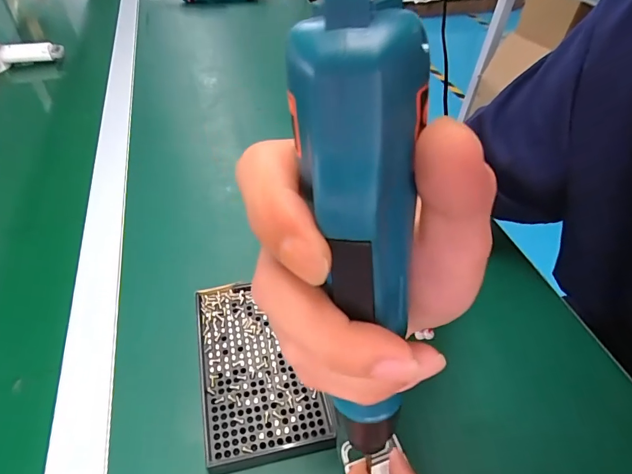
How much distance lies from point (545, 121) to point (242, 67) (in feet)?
1.723

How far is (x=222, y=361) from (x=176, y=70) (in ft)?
1.915

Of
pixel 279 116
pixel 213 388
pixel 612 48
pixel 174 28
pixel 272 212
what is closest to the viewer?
pixel 272 212

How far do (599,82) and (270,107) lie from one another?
16.42 inches

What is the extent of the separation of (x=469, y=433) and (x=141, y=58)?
79.3cm

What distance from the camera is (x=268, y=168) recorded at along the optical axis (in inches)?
4.44

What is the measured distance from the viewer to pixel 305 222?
104 mm

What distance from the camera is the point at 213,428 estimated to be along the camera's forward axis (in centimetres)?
27.9

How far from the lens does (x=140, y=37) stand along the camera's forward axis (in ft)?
2.487

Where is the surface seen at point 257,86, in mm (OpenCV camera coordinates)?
(-96, -242, 618)

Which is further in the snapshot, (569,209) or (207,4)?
(207,4)

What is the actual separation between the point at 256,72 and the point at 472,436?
60.4 centimetres

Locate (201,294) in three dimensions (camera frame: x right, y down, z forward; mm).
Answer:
(-101, 50, 341)

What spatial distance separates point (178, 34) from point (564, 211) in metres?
0.721

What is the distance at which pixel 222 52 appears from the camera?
2.273ft

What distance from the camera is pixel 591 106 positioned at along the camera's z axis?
27.2 cm

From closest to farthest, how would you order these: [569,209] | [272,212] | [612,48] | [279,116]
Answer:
[272,212] → [612,48] → [569,209] → [279,116]

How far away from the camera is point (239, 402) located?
0.291m

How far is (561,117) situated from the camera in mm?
292

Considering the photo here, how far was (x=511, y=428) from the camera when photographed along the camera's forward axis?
1.009ft

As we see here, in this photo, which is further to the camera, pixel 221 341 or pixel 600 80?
pixel 221 341

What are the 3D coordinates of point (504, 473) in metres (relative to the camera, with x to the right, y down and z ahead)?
(0.130, 0.165, 0.296)

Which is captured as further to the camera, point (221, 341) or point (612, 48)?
point (221, 341)
